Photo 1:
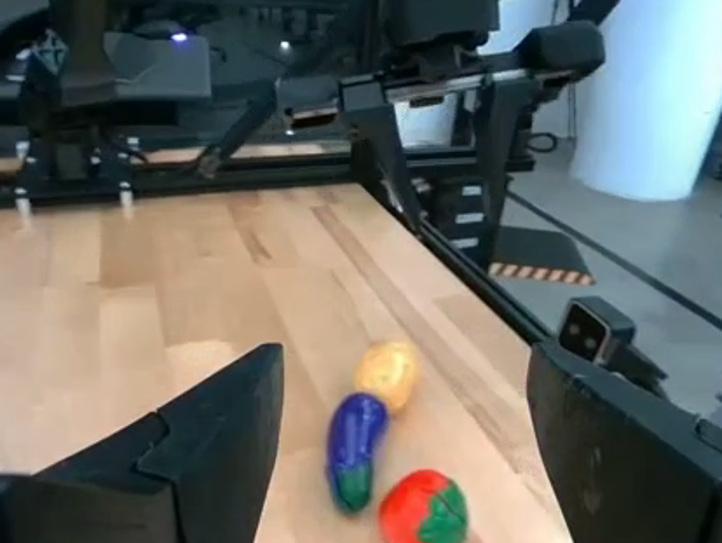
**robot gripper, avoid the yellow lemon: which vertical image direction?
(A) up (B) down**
(A)

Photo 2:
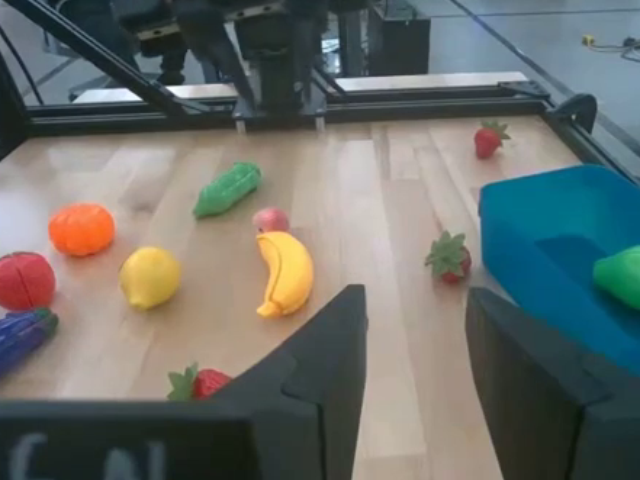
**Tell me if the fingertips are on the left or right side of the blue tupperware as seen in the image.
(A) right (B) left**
(B)

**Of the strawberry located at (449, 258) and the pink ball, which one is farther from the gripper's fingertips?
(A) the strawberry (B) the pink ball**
(B)

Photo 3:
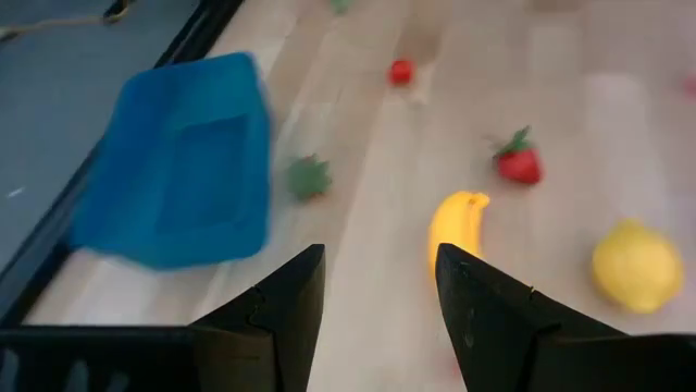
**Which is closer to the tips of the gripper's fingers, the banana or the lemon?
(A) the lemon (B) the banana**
(B)

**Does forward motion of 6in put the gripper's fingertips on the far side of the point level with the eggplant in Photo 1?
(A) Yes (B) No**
(B)

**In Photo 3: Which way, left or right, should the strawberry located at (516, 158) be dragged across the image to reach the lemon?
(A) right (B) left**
(A)

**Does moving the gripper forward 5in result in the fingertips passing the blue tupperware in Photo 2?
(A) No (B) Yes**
(A)

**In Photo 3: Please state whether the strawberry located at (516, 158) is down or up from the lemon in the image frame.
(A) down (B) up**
(B)

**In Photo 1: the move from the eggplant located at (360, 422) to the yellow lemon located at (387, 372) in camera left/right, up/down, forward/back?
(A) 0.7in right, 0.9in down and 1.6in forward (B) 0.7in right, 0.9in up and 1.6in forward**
(B)

